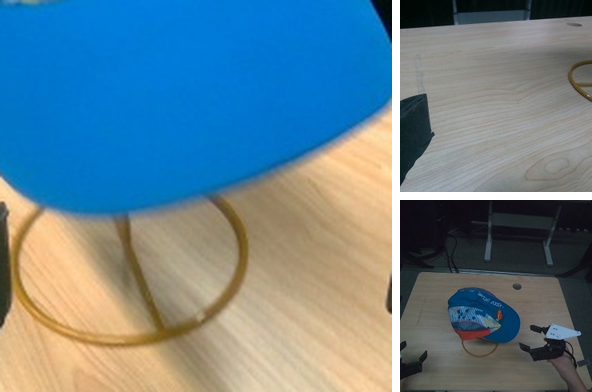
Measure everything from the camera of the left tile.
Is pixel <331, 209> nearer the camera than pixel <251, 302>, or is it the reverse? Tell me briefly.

Pixel <251, 302> is nearer.

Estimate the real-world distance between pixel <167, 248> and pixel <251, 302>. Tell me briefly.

They're about 6.7 cm apart.

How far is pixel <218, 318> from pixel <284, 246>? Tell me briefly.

~7.6 cm

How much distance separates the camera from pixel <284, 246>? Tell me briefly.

It's roughly 32.9 cm from the lens.

